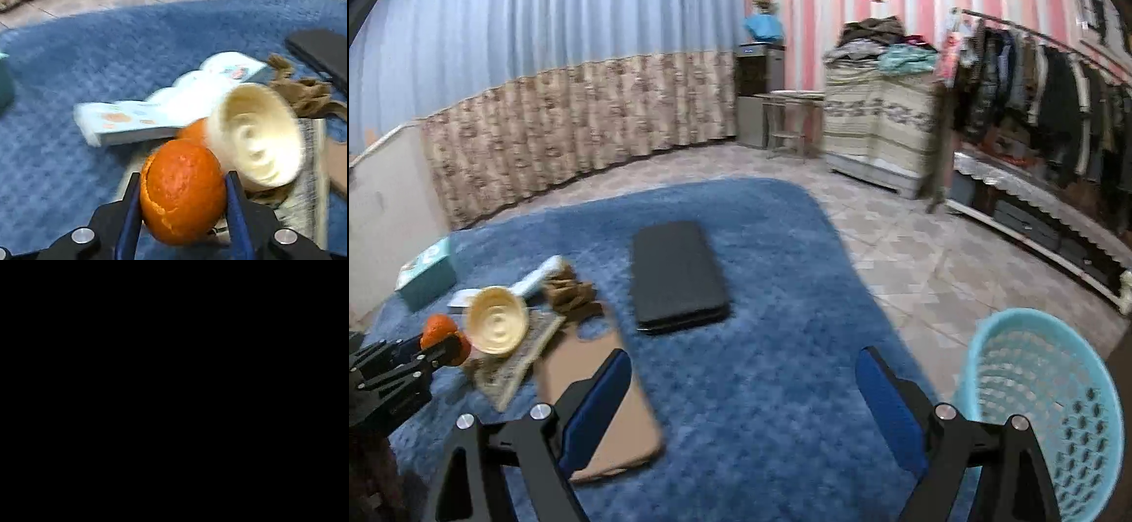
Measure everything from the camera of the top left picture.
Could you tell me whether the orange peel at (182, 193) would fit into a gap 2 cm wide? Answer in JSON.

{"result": false}

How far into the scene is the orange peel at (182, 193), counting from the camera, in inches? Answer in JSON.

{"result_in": 3.8}

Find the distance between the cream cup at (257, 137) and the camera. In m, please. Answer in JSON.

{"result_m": 0.160}

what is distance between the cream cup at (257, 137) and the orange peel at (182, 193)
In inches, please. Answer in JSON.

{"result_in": 3.0}

